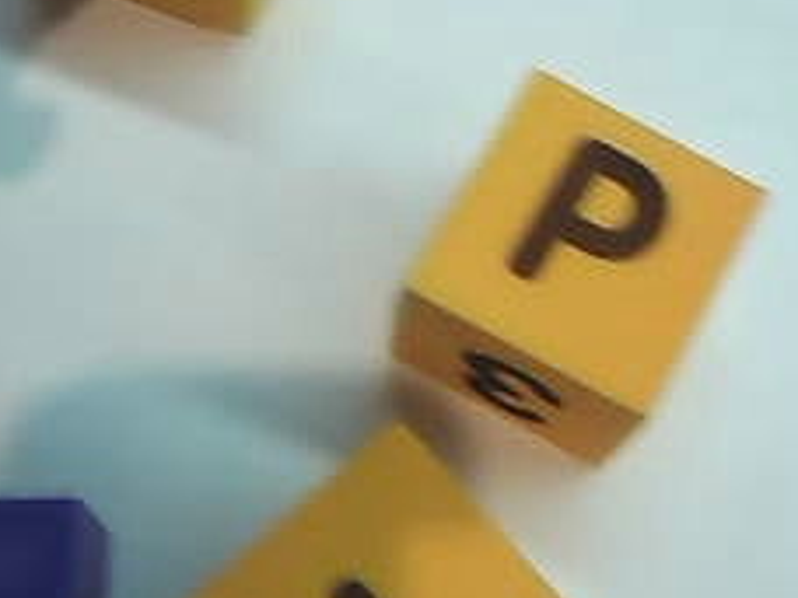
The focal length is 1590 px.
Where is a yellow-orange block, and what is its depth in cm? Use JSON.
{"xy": [561, 288], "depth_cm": 28.4}
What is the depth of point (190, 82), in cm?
34.2
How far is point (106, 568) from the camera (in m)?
0.299
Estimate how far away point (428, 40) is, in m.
0.351
